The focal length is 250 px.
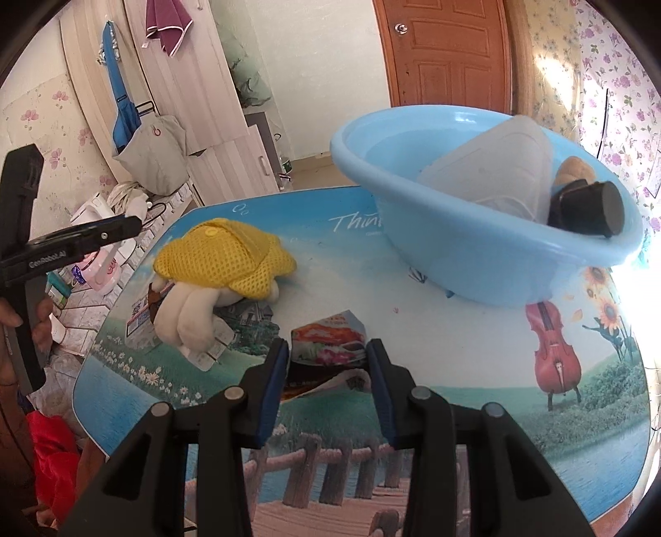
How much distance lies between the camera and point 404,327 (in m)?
0.159

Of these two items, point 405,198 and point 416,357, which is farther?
point 416,357

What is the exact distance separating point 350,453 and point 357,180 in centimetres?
14.2

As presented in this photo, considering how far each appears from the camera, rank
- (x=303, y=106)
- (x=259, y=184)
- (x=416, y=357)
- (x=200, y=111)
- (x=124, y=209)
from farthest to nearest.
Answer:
(x=303, y=106) → (x=259, y=184) → (x=124, y=209) → (x=200, y=111) → (x=416, y=357)

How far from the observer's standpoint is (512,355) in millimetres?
126

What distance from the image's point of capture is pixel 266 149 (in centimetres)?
114.8

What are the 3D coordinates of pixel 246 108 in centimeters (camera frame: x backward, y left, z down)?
(-106.2, 42.5, -89.3)

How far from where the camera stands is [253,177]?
1.014 m

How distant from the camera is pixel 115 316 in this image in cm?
23.2

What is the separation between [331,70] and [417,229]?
150.1cm

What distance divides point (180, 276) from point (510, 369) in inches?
8.97

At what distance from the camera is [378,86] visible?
115.2 centimetres

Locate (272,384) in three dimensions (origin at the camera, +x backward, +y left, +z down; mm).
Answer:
(-86, 20, 39)

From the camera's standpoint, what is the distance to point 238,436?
0.062 metres

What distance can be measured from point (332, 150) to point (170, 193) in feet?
2.944

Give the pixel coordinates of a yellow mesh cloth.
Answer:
(222,255)

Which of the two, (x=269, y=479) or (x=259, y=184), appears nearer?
(x=269, y=479)

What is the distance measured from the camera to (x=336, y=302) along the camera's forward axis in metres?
0.184
